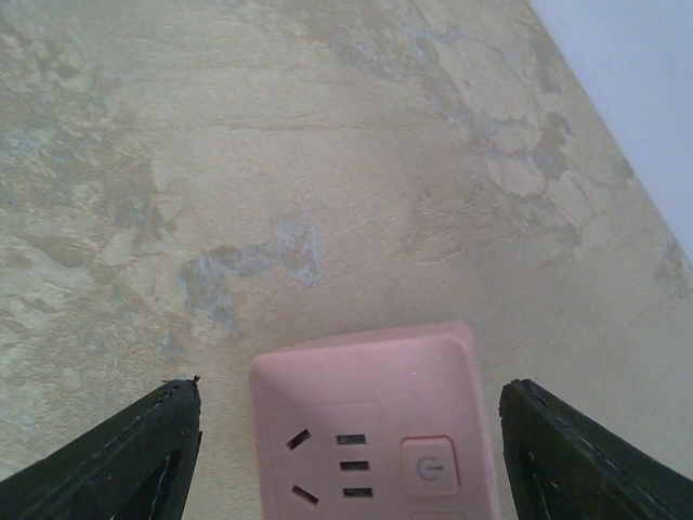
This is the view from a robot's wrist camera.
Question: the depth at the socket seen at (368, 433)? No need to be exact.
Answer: 0.10 m

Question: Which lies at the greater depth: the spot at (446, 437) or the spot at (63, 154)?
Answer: the spot at (63, 154)

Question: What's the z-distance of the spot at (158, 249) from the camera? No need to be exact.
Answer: 0.15 m

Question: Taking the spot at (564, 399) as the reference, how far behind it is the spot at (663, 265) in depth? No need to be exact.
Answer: 0.06 m

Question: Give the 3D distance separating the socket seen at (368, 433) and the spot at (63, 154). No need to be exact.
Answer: 0.14 m

